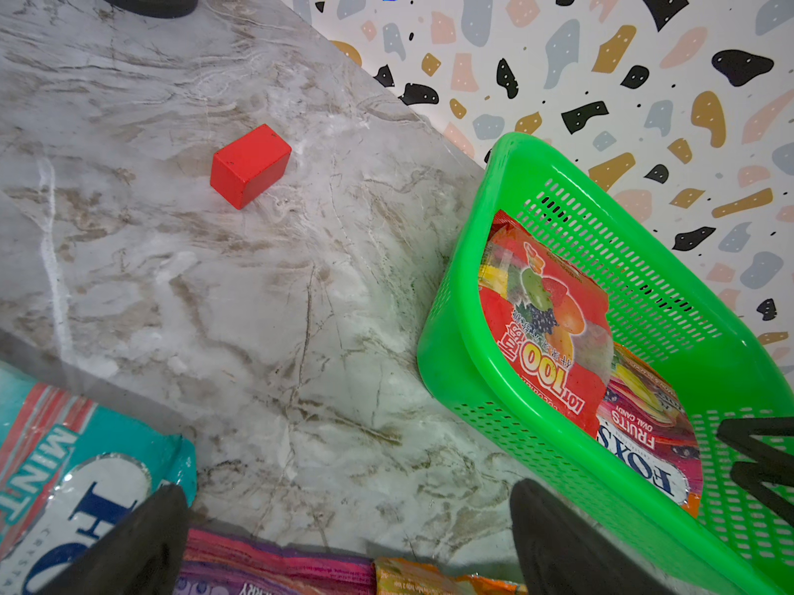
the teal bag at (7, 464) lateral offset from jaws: Left by 129 millimeters.
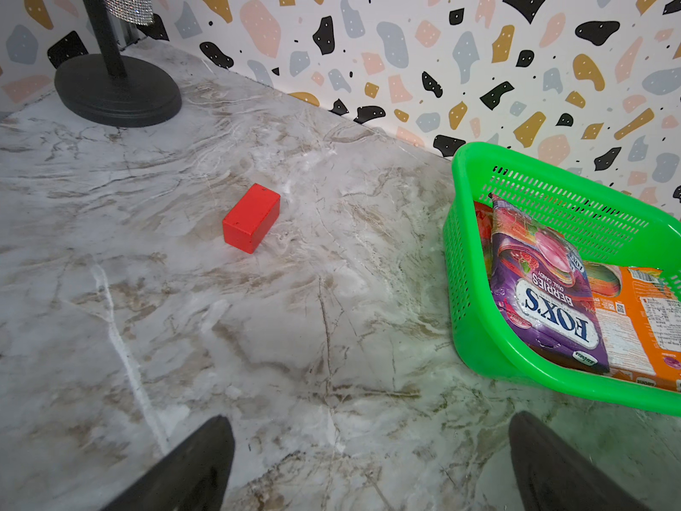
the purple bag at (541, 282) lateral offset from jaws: Right by 154 millimeters.
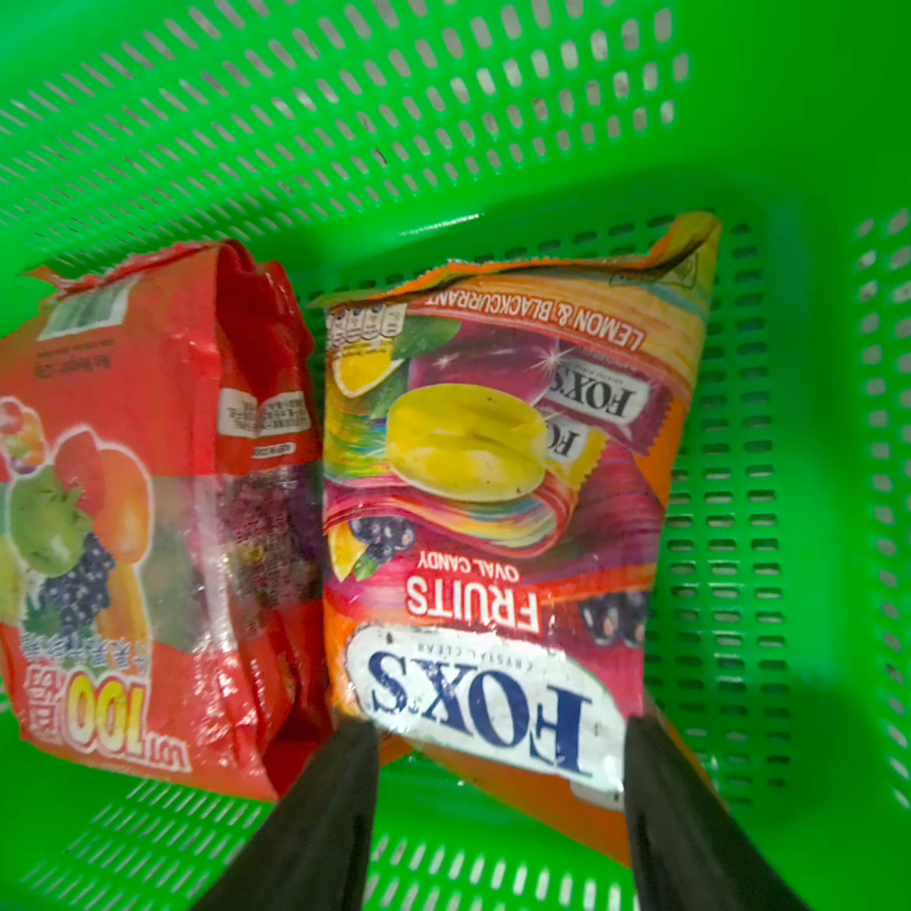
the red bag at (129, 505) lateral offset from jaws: Left by 118 millimeters.
